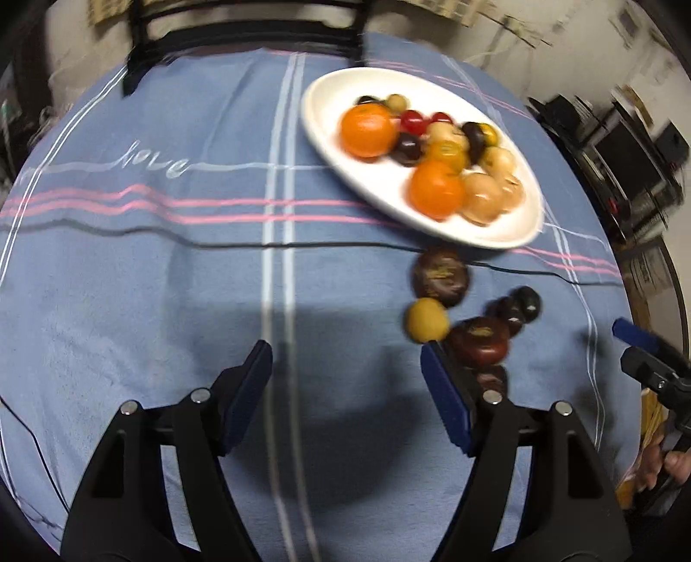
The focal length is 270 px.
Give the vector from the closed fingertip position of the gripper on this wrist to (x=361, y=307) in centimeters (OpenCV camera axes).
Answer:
(1.0, -1.5, 3.1)

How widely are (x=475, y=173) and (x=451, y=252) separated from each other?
8.2 cm

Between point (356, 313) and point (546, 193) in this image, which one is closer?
point (356, 313)

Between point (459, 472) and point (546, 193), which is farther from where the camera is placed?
point (546, 193)

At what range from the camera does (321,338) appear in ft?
0.490

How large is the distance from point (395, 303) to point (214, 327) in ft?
0.366

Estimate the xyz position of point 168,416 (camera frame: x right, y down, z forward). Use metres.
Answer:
(-0.056, 0.045, 0.061)

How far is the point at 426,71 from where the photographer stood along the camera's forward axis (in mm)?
338

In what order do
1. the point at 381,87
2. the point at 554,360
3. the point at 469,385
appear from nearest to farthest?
1. the point at 469,385
2. the point at 554,360
3. the point at 381,87

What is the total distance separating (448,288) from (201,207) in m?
0.175

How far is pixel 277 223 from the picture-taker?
0.170m

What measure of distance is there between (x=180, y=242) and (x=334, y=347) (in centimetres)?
11.8

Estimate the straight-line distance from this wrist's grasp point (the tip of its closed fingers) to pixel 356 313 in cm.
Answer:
3.2

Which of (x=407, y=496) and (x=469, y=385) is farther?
(x=407, y=496)

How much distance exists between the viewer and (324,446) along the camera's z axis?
122mm

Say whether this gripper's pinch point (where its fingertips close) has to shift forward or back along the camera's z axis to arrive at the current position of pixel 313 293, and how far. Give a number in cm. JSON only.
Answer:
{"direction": "forward", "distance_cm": 2.8}

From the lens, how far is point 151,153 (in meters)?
0.164

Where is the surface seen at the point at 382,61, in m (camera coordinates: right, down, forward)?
(0.061, -0.349, 0.328)

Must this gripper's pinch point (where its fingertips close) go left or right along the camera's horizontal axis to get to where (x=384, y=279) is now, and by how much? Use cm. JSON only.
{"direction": "right", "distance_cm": 2.6}

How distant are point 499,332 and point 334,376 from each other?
4.03 inches

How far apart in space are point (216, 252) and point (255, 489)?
0.467 feet

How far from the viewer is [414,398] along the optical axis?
5.66 inches

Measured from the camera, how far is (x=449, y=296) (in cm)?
16.0

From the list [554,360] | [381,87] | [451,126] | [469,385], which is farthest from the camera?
[381,87]

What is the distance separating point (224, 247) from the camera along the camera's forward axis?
0.511ft

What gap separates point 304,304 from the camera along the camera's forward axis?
0.155 m

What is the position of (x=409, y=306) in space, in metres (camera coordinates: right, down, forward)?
(0.042, 0.021, 0.169)
